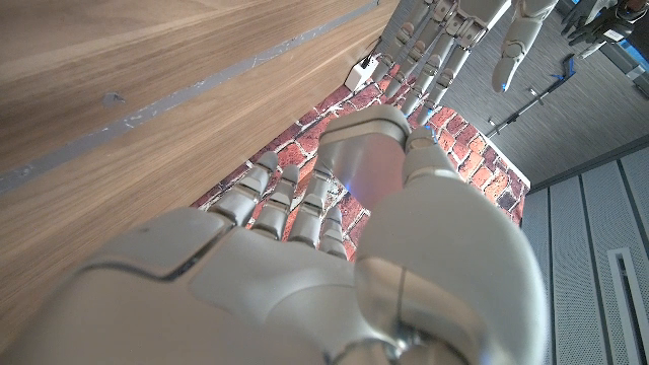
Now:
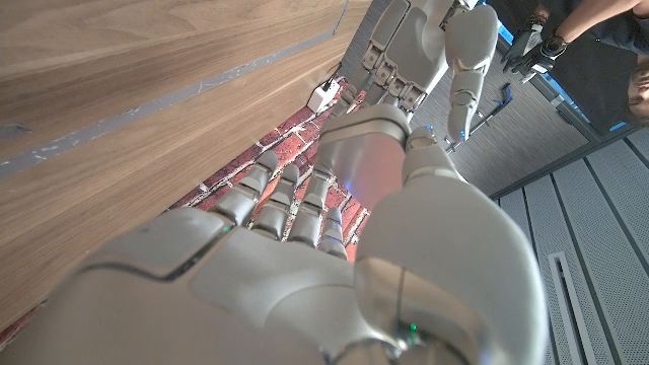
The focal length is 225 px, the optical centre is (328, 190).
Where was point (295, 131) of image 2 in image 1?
[333, 110]
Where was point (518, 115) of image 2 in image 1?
[582, 91]
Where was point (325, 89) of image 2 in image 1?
[363, 66]
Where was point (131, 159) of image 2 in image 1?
[194, 132]
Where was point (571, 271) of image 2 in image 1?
[636, 269]
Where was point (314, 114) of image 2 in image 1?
[352, 92]
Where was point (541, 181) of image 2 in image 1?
[604, 168]
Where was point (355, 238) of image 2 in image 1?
hidden
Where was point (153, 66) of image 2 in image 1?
[218, 38]
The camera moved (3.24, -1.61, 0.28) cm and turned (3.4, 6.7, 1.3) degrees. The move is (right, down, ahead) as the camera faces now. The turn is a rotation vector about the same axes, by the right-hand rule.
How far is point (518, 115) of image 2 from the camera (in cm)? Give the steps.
Same point in image 1: (582, 91)
Lens distortion: small, but non-square pixels can throw off triangulation
Estimated depth ≈ 163.0 cm
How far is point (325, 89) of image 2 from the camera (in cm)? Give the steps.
Same point in image 1: (363, 66)
Lens distortion: small, but non-square pixels can throw off triangulation
Estimated depth ≈ 82.0 cm
